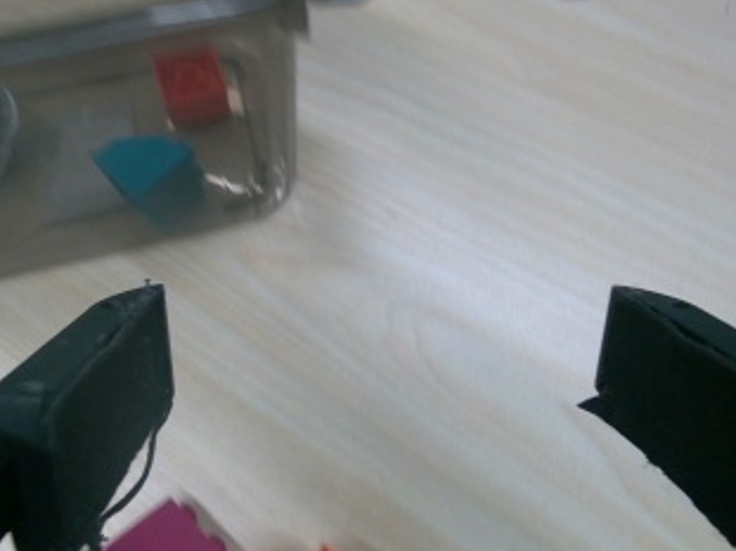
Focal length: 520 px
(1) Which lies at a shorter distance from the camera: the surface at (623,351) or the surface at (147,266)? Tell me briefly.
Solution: the surface at (623,351)
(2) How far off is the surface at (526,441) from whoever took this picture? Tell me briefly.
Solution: Estimated at 0.210m.
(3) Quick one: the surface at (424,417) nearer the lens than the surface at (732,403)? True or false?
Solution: False.
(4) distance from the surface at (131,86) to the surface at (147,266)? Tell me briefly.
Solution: Somewhere around 0.113m.
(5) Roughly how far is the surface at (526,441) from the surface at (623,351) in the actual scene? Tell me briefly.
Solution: Looks like 0.134m.
